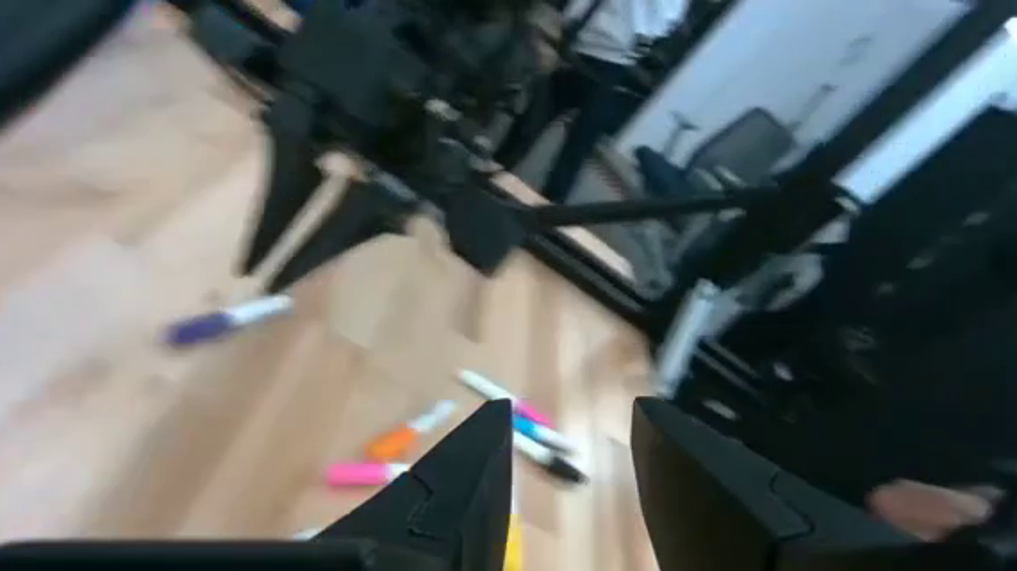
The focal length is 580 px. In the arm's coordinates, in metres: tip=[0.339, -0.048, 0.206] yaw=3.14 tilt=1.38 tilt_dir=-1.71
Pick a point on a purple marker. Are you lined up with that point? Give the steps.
Purple marker: at (227, 322)
Going straight down, the gripper lands: below the picture
Gap right in the picture ≈ -0.091 m
Gap up in the picture ≈ 0.203 m
Picture right, in the arm's axes = (cos(yaw), sin(yaw)) = (cos(3.14), sin(3.14)) = (-1.000, 0.002)
Picture up, in the arm's axes = (-sin(yaw), cos(yaw)) = (-0.002, -1.000)
Move = gap right × picture right + gap up × picture up = -0.091 × (-1.000, 0.002) + 0.203 × (-0.002, -1.000) = (0.091, -0.203) m
New position = tip + move = (0.339, -0.048) + (0.091, -0.203) = (0.430, -0.251) m
Distance to move = √(0.091² + (-0.203)²) = 0.222 m
Lined up (within 0.02 m)? 0.222 ≥ 0.02, so no
